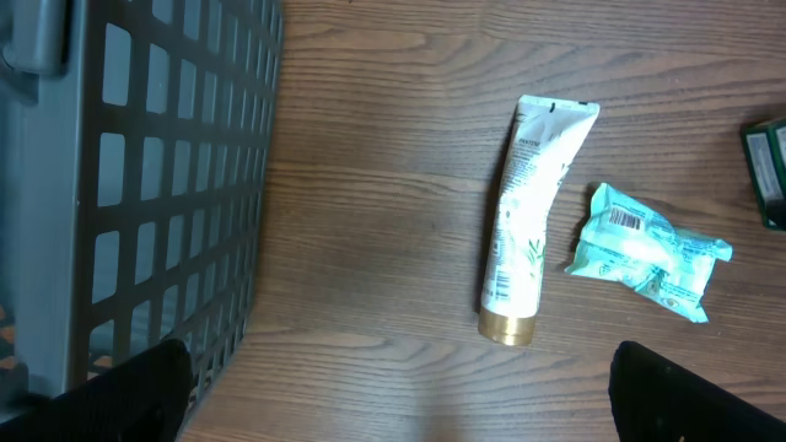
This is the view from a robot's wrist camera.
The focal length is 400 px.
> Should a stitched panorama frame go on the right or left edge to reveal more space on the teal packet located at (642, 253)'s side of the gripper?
right
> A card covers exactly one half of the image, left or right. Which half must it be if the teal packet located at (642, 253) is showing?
left
